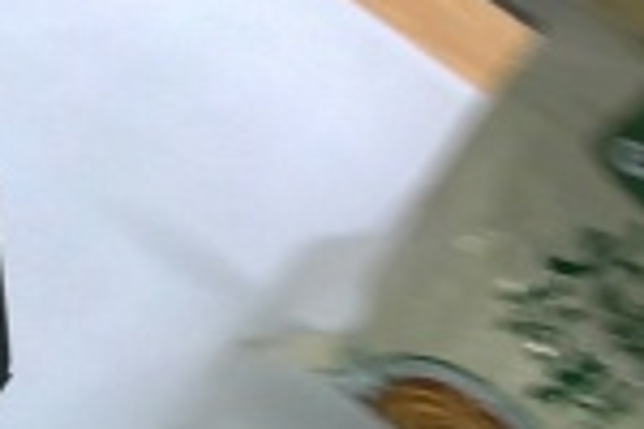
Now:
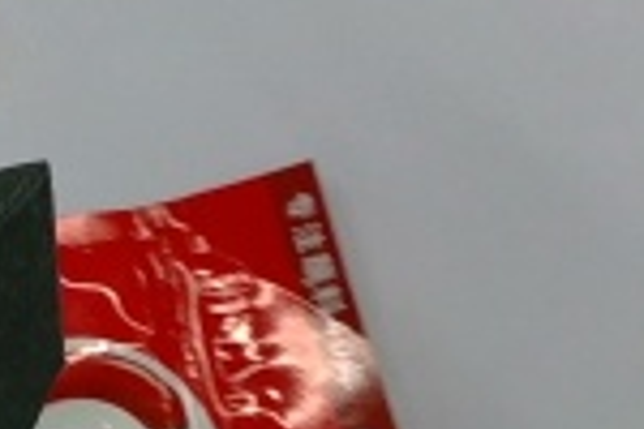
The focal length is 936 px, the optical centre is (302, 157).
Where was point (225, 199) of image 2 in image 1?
out of view
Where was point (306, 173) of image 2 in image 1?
out of view
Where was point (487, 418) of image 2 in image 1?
out of view
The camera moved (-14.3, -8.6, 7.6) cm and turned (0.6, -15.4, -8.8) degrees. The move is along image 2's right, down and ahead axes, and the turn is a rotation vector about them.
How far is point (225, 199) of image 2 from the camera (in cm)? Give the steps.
Match in image 1: out of view, so can't triangulate
Depth by eye ≈ 25.8 cm
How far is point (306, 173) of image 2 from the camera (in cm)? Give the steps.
Match in image 1: out of view, so can't triangulate
Depth by eye ≈ 25.8 cm
